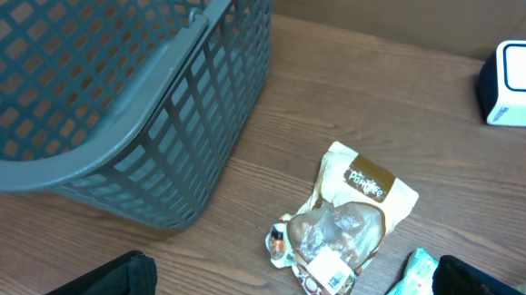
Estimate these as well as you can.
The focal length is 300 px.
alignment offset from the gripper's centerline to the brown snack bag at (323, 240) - Right: 0.042 metres and down: 0.190 metres
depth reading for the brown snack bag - 0.390 metres
